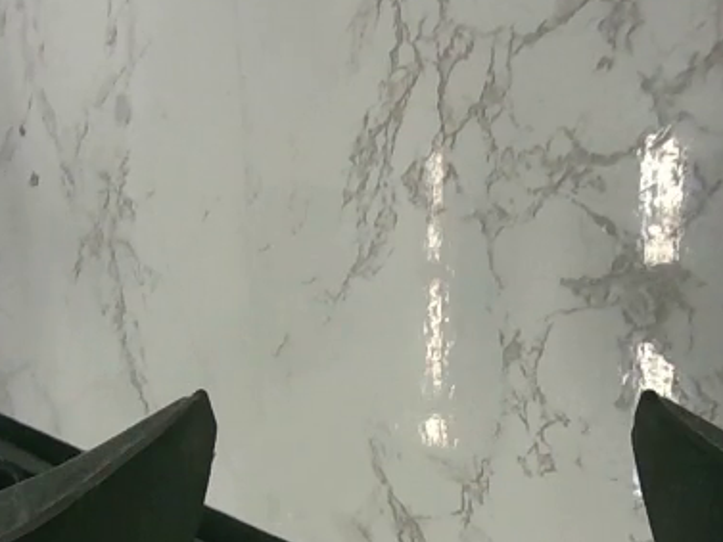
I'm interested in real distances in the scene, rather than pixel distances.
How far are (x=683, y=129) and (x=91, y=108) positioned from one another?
0.265 m

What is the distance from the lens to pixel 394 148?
0.228 metres

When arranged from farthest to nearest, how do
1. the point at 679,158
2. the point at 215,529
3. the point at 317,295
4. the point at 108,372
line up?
the point at 108,372 → the point at 215,529 → the point at 317,295 → the point at 679,158

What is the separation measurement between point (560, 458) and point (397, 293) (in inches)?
2.79

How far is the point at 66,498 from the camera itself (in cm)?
9.6

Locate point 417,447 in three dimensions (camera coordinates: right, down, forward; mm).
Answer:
(18, 57, 238)

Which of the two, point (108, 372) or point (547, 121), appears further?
point (108, 372)

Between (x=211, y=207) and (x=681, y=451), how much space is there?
0.216 m

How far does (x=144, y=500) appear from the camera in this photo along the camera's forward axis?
117 millimetres

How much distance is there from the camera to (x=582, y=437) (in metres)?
0.196

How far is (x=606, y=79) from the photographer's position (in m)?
0.179

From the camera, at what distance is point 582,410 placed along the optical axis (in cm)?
19.5

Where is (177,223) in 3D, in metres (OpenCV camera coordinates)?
(-0.073, -0.019, 0.312)

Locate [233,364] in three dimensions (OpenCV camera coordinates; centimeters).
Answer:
(-5.0, 3.7, 30.0)

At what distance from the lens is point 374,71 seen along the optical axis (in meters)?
0.229

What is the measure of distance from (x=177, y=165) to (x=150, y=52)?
0.151 feet

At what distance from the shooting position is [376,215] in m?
0.236

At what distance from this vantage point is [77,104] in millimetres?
353

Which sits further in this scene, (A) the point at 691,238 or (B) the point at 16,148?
(B) the point at 16,148

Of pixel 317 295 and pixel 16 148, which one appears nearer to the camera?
pixel 317 295

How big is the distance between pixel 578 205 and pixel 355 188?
78 mm

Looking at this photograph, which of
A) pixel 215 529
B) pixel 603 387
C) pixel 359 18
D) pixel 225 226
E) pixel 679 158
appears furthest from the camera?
pixel 215 529

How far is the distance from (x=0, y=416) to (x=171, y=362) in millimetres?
205
